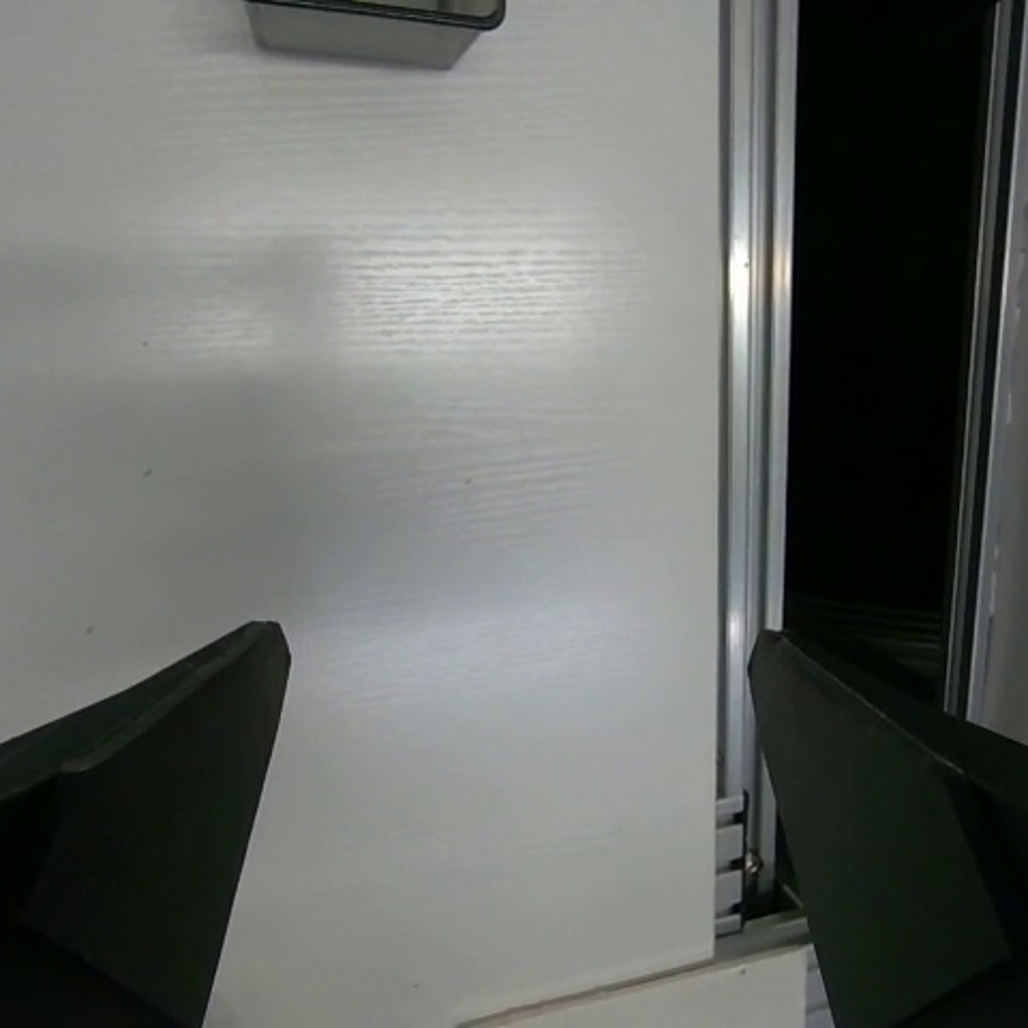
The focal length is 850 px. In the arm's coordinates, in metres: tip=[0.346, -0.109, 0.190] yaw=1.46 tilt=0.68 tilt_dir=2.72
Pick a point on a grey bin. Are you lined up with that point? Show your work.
Grey bin: pixel (429, 33)
Spot straight below the gripper: (394, 471)
Error right in the image ≈ 0.012 m
Error up in the image ≈ 0.152 m
Image right, in the arm's axes = (cos(yaw), sin(yaw)) = (cos(1.46), sin(1.46)) = (0.111, 0.994)
Image up, in the arm's axes = (-sin(yaw), cos(yaw)) = (-0.994, 0.111)
Move = error right × image right + error up × image up = 0.012 × (0.111, 0.994) + 0.152 × (-0.994, 0.111) = (-0.150, 0.029) m
Goal = tip + move = (0.346, -0.109) + (-0.150, 0.029) = (0.196, -0.080) m
Length of the move = √((-0.150)² + 0.029²) = 0.153 m
Lined up (within 0.02 m)? 0.153 ≥ 0.02, so no
